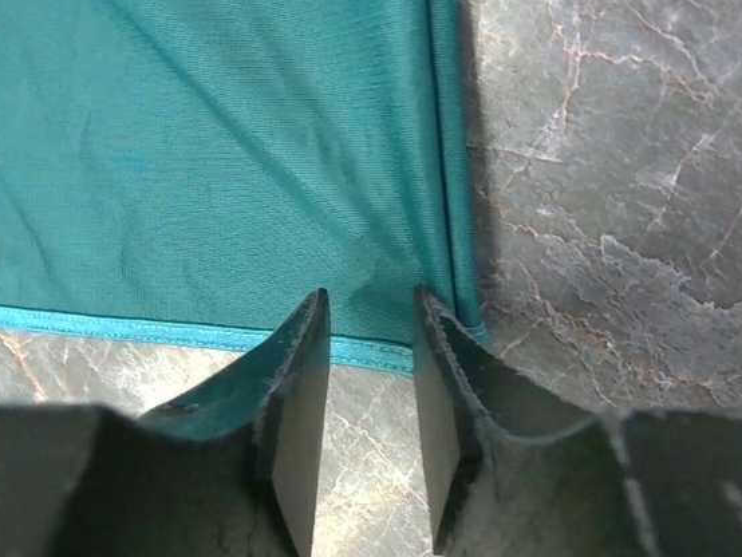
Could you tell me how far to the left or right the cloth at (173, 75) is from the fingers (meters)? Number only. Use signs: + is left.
+0.060
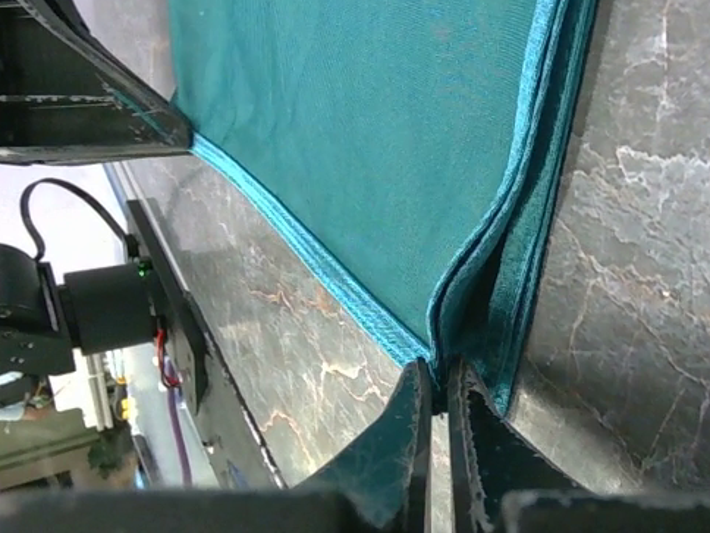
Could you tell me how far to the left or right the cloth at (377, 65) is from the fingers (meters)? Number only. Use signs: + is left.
+0.018
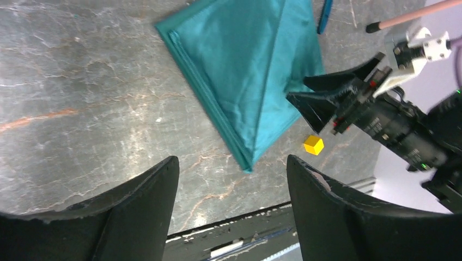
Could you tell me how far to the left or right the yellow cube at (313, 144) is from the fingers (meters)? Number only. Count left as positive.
-0.154
